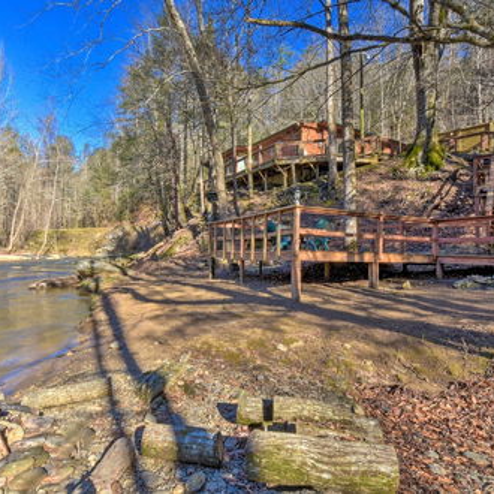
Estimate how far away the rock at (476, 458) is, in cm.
276.6
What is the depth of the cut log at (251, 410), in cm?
328.3
